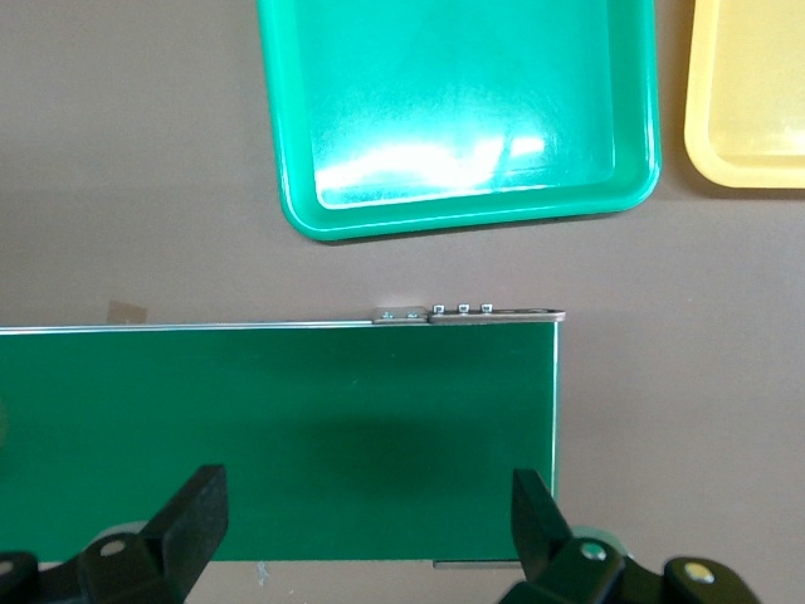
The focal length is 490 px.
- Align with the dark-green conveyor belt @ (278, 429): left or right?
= left
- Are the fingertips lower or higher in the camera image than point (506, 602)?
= higher
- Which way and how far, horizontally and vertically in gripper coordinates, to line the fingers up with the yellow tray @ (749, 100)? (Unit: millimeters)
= right 247, then up 179
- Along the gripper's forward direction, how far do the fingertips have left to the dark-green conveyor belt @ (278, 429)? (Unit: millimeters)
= 130
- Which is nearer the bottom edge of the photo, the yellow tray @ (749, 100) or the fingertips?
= the fingertips
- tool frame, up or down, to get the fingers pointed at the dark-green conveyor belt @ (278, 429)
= down
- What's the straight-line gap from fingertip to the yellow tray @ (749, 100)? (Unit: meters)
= 0.357
